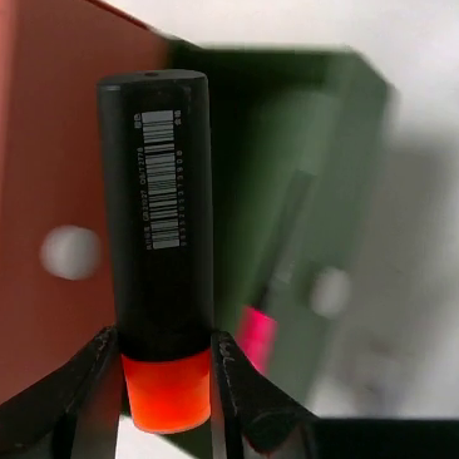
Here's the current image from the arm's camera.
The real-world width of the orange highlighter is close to 2.6 centimeters.
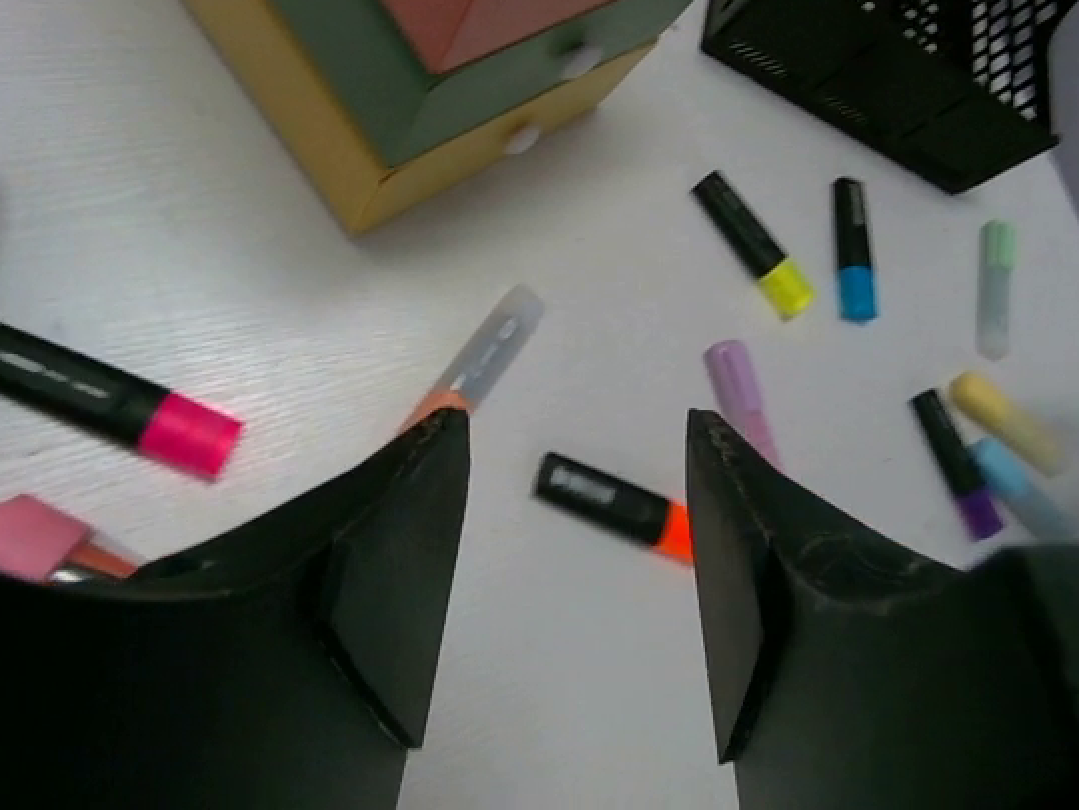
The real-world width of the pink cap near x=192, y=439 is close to 3.3 centimeters.
